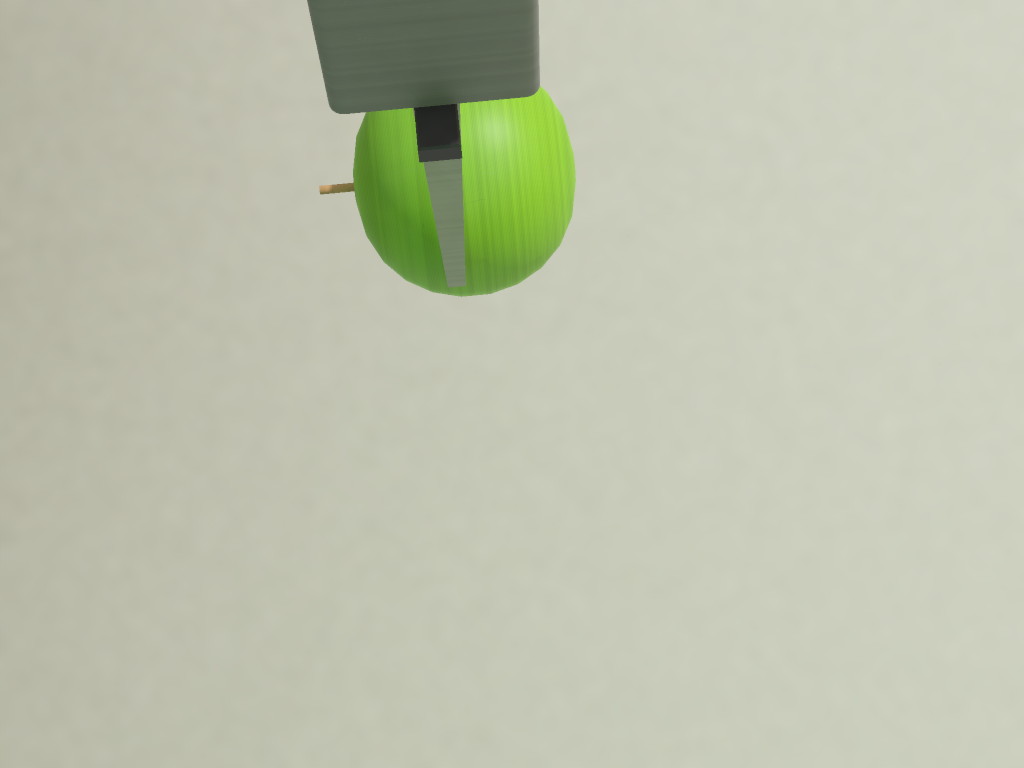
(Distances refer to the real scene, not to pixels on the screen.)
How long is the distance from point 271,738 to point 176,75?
1.818 ft

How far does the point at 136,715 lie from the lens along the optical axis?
138.1 centimetres

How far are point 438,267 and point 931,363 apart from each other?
3.278 ft

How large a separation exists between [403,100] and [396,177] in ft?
0.382

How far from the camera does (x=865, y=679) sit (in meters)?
1.385

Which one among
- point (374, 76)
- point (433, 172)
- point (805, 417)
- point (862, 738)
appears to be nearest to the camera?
point (374, 76)

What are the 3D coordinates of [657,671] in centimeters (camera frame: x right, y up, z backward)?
(10.4, -20.6, -138.9)

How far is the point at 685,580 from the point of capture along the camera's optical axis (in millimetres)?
1415

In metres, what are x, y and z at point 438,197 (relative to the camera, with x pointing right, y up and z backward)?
(-0.018, 0.046, -0.480)

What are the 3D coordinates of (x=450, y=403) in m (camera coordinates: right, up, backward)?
(-0.047, -0.015, -1.469)

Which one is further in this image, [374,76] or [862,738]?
[862,738]

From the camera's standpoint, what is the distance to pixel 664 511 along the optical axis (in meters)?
1.435

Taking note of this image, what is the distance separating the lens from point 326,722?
1.378 m

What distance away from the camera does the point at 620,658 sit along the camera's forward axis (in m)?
1.393

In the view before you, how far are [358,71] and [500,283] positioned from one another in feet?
0.509

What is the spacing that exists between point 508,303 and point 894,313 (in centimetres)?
29.8

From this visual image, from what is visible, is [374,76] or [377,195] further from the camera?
[377,195]

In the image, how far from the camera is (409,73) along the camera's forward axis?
0.402 metres

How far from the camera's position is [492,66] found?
0.403 metres

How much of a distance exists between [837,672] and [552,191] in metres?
0.918

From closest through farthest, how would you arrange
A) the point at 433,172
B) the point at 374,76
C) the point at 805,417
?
the point at 374,76, the point at 433,172, the point at 805,417

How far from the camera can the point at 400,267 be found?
1.792 feet
